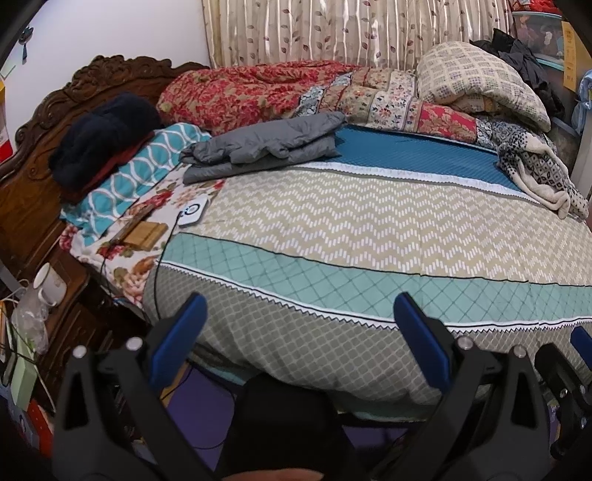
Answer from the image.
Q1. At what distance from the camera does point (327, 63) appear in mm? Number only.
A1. 1022

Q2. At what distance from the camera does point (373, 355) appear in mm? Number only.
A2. 231

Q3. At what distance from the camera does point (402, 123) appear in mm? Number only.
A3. 673

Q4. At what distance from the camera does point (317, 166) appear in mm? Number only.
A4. 581

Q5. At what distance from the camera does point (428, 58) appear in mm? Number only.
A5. 725

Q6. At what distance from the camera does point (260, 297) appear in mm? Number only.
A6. 305

